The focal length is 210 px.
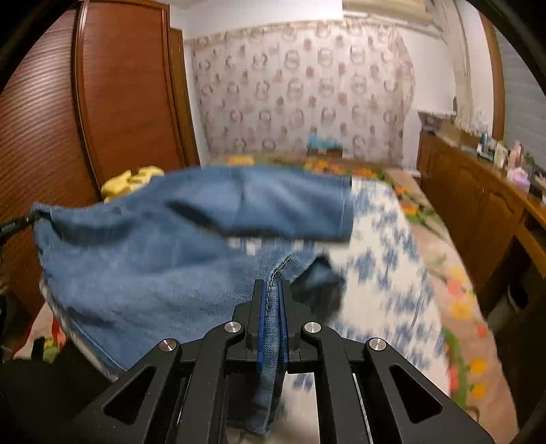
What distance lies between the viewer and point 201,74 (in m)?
1.759

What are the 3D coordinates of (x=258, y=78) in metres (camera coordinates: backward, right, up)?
(-1.700, -0.099, 1.523)

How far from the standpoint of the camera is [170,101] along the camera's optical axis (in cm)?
114.2

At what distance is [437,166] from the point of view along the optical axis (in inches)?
52.85

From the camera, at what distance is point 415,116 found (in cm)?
144.5

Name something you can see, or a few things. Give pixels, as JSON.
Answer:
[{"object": "pants", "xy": [164, 246]}, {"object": "blue floral cover", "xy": [386, 273]}]

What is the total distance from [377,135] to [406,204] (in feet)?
4.217

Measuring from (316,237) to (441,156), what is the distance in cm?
181.3

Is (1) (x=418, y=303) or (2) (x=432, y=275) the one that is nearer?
(1) (x=418, y=303)

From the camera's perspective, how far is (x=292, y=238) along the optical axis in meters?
0.250

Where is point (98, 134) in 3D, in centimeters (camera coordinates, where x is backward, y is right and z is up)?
(-72.2, -83.3, 49.5)

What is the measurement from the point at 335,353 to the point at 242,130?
2308mm

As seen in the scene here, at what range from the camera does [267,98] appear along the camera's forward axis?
1.804 meters

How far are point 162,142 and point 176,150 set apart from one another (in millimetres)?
148

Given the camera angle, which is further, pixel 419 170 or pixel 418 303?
pixel 419 170

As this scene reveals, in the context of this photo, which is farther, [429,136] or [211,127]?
[211,127]

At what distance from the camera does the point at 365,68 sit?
1.365m

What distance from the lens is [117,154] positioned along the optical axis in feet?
2.863
